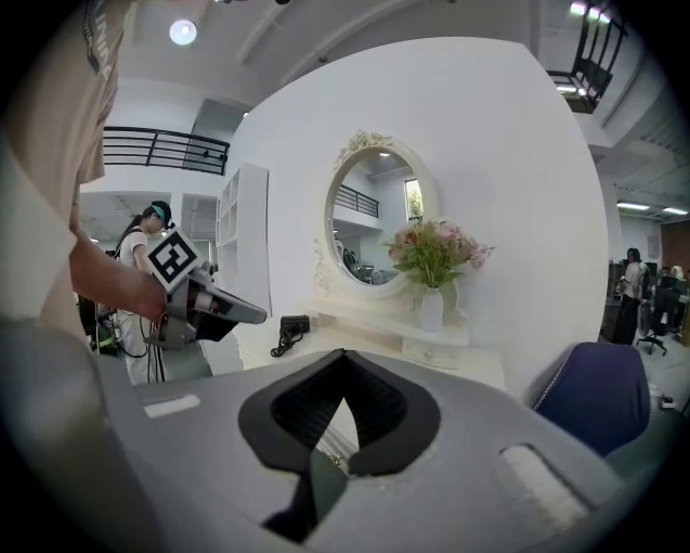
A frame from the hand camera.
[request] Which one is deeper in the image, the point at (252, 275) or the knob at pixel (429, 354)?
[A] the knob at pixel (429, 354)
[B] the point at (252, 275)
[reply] [B]
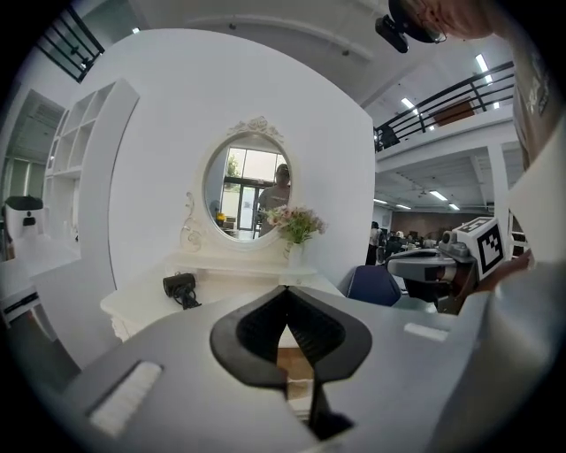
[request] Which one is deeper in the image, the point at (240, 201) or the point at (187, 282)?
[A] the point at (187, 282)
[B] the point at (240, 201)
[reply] [B]
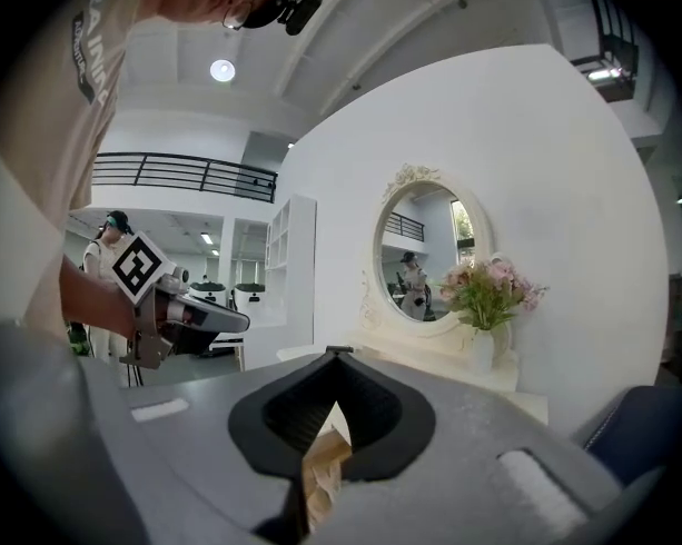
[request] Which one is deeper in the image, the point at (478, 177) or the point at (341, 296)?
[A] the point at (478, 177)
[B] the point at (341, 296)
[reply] [B]
